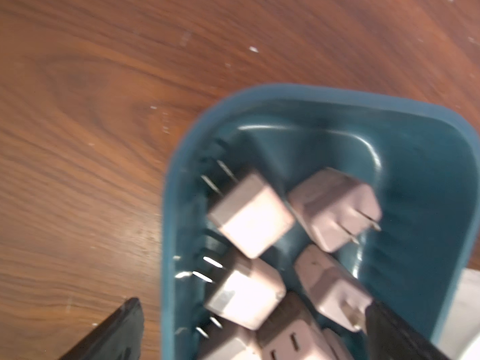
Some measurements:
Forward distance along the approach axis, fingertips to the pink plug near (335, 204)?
40 millimetres

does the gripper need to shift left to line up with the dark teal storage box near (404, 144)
no

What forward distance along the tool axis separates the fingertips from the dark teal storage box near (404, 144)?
72 millimetres

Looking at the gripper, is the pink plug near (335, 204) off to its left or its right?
right

